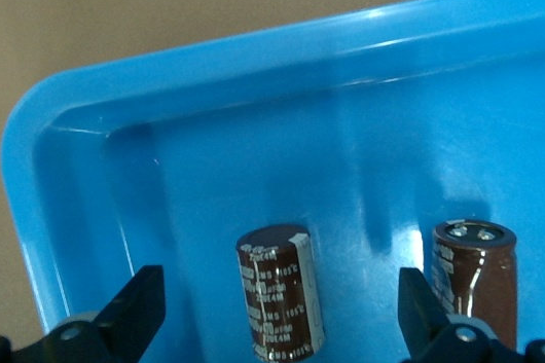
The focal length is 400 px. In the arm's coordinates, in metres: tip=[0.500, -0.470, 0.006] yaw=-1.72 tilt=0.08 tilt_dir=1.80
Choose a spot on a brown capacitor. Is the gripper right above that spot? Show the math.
Brown capacitor: at (473, 266)
Where the gripper would land: (281, 288)
Gap right in the picture ≈ 0.072 m
Gap up in the picture ≈ 0.017 m
Picture right, in the arm's axes = (cos(yaw), sin(yaw)) = (cos(-1.72), sin(-1.72)) = (-0.149, -0.989)
Picture up, in the arm's axes = (-sin(yaw), cos(yaw)) = (0.989, -0.149)
Move = gap right * picture right + gap up * picture up = 0.072 * (-0.149, -0.989) + 0.017 * (0.989, -0.149) = (0.006, -0.074) m
Goal = tip + move = (0.500, -0.470) + (0.006, -0.074) = (0.506, -0.544) m
Distance to move = sqrt(0.006^2 + (-0.074)^2) = 0.074 m
Lined up (within 0.02 m)? 0.074 >= 0.02, so no
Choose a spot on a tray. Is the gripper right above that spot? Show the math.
Tray: at (366, 128)
Where the gripper would land: (281, 288)
Gap right in the picture ≈ 0.036 m
Gap up in the picture ≈ 0.065 m
Picture right, in the arm's axes = (cos(yaw), sin(yaw)) = (cos(-1.72), sin(-1.72)) = (-0.149, -0.989)
Picture up, in the arm's axes = (-sin(yaw), cos(yaw)) = (0.989, -0.149)
Move = gap right * picture right + gap up * picture up = 0.036 * (-0.149, -0.989) + 0.065 * (0.989, -0.149) = (0.059, -0.045) m
Goal = tip + move = (0.500, -0.470) + (0.059, -0.045) = (0.559, -0.515) m
Distance to move = sqrt(0.059^2 + (-0.045)^2) = 0.074 m
Lined up (within 0.02 m)? 0.074 >= 0.02, so no
